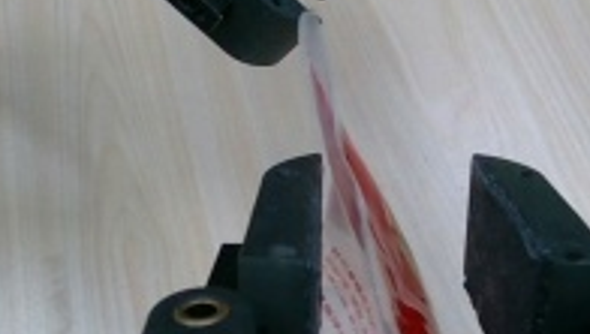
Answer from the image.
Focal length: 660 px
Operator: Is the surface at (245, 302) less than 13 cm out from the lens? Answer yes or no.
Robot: yes
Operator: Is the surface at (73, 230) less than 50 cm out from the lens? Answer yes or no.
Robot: yes
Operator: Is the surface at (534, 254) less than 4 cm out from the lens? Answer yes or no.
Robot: no
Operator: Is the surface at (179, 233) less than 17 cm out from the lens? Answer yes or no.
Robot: no
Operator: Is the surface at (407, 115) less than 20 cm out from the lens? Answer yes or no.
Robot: no
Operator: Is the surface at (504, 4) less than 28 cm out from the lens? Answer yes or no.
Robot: no
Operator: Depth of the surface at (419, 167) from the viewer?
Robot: roughly 31.9 cm
